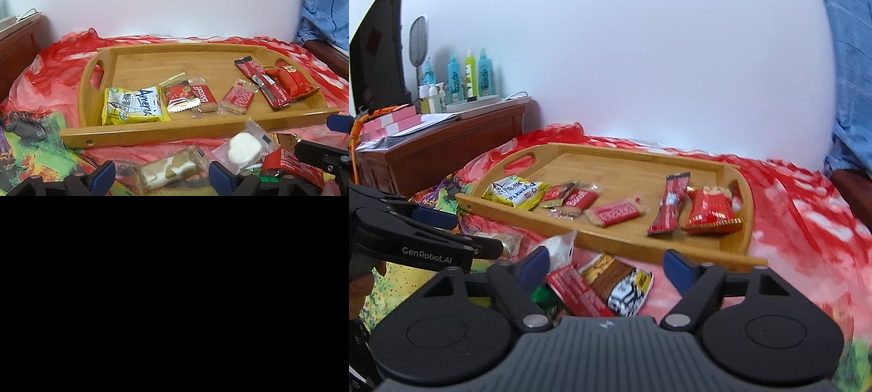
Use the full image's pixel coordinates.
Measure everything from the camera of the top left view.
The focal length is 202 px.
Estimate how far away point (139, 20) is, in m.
0.599
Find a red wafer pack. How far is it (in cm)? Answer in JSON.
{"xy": [238, 97], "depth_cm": 25.8}
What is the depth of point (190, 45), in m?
0.397
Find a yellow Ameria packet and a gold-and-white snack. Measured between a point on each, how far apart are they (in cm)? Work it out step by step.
Yellow Ameria packet: pixel (134, 106), depth ≈ 22.8 cm
Gold-and-white snack: pixel (171, 170), depth ≈ 17.7 cm
Difference in the image plane ≈ 7.2 cm
Depth difference = 22.8 - 17.7 = 5.1 cm
Distance = √(difference in the image plane² + depth difference²) = √(7.2² + 5.1²) = 8.8 cm
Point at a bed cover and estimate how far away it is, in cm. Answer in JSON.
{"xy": [29, 156], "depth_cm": 20.1}
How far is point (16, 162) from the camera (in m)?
0.195
